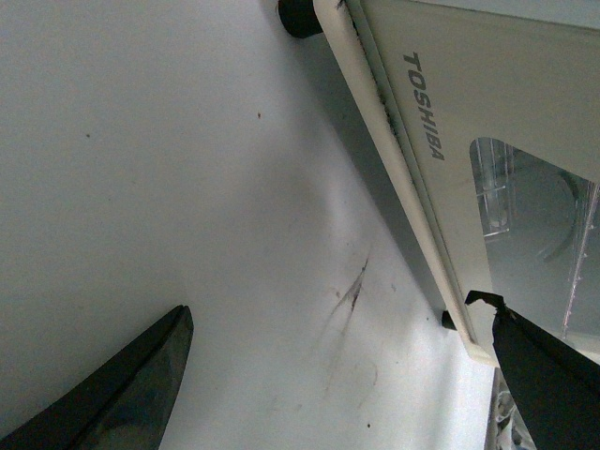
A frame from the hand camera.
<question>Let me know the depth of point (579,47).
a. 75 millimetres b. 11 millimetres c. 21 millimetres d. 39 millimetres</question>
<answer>a</answer>
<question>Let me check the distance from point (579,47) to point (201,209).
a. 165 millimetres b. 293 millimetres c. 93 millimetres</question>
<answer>c</answer>
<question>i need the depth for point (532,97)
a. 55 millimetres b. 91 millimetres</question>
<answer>b</answer>
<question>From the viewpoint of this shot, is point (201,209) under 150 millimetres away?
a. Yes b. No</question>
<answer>a</answer>
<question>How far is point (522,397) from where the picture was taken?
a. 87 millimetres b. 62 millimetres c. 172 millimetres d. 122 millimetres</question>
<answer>a</answer>
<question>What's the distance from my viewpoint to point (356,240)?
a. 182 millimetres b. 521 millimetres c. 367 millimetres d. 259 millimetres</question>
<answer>a</answer>
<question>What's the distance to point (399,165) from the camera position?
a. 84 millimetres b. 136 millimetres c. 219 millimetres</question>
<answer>b</answer>
